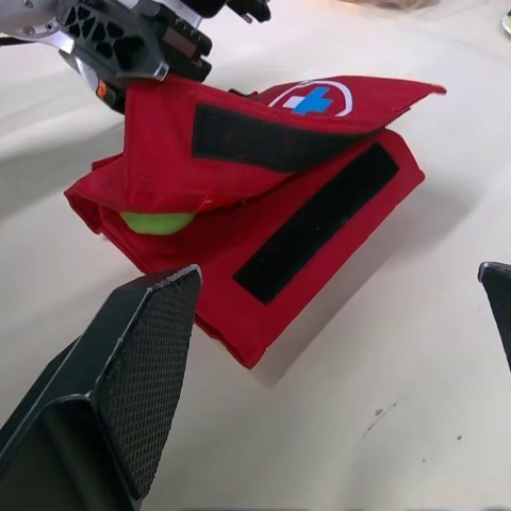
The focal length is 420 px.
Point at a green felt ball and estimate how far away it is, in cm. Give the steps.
Pixel: (168, 224)
Endpoints: (125, 223), (188, 224)
Size in pixels = √((188 - 125)² + (224 - 223)²) = 63 px
Actual size ≈ 3.2 cm
Depth = focal length × actual size / size in pixels = 420 × 3.2 / 63 = 21.3 cm
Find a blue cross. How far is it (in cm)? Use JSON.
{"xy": [314, 103], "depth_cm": 24.5}
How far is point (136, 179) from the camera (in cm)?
18.6
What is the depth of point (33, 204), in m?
0.299
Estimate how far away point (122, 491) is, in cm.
6.4
